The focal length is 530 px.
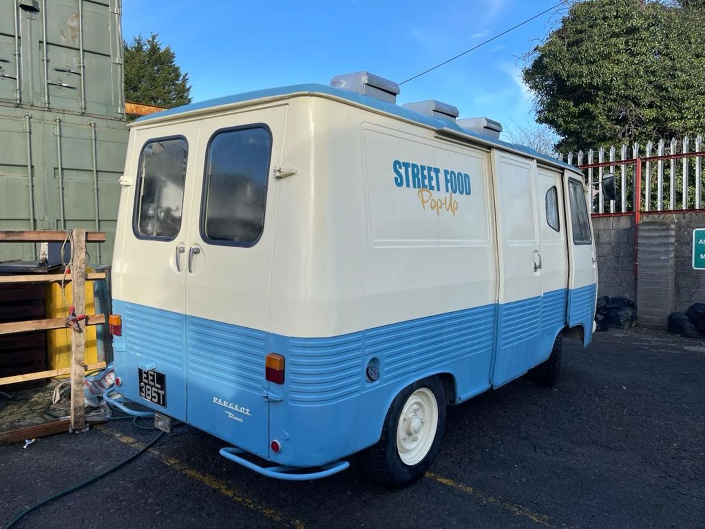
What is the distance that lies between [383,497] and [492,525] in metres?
0.69

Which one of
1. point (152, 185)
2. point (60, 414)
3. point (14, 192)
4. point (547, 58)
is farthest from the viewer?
point (547, 58)

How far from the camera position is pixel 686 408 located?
5.30 m

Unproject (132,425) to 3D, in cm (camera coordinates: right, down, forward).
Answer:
(-191, 140, 459)

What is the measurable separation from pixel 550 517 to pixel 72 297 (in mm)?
4508

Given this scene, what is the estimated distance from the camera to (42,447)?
412cm

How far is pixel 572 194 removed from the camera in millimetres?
5781

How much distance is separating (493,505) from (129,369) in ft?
8.58

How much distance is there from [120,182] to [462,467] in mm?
3242

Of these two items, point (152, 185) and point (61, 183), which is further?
point (61, 183)

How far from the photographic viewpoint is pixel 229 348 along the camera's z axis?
3086mm

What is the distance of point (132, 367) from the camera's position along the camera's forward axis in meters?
3.69

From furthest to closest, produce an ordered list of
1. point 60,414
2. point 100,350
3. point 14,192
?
point 14,192, point 100,350, point 60,414

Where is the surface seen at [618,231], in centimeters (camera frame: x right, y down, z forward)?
(479, -59, 954)

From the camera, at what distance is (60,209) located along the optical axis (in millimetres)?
7305

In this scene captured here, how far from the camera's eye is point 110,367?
5168 millimetres

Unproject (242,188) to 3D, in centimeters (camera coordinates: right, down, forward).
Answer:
(-64, -45, 310)

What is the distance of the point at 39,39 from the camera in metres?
7.15

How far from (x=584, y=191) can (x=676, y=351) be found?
3354mm

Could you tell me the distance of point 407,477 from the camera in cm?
351

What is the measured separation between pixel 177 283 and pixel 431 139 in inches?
76.3

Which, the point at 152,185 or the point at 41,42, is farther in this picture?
the point at 41,42

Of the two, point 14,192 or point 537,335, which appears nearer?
point 537,335
